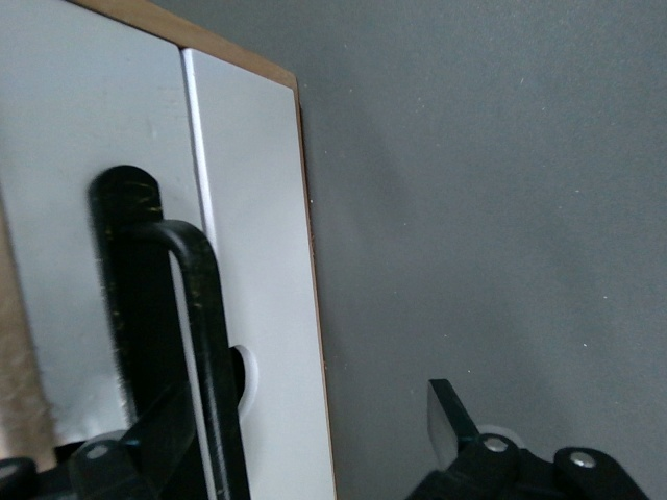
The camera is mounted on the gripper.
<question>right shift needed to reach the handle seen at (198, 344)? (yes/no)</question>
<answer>no</answer>
